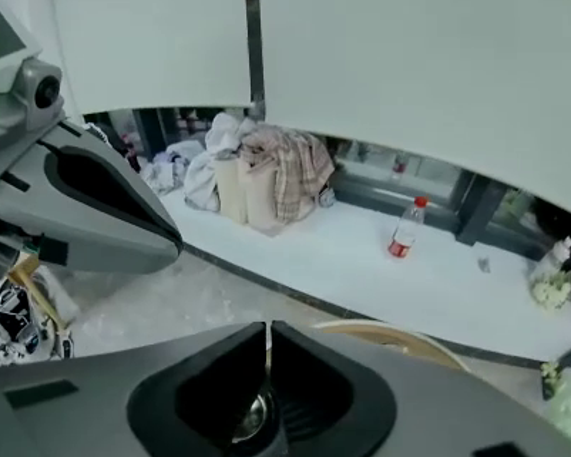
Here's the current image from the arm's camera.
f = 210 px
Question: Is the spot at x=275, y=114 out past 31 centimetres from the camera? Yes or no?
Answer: Yes

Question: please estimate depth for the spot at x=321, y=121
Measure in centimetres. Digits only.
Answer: 65.0

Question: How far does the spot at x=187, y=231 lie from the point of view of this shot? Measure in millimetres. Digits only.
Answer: 952

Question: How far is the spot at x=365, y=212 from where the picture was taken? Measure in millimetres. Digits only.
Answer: 848

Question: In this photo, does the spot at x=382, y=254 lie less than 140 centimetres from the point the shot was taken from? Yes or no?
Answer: Yes

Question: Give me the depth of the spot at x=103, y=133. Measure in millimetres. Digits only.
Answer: 791

